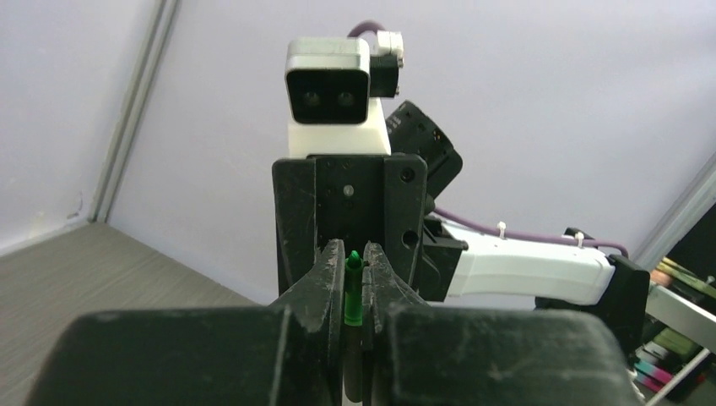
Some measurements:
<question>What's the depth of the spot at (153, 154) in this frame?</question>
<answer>74.8 centimeters</answer>
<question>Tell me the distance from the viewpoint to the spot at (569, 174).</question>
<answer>68.3 centimeters</answer>
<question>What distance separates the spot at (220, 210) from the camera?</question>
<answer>76.3 centimeters</answer>
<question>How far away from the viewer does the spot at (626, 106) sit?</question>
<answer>64.4 centimeters</answer>
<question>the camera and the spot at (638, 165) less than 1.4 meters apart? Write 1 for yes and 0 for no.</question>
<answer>1</answer>
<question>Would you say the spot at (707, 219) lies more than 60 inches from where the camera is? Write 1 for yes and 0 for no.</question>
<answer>0</answer>
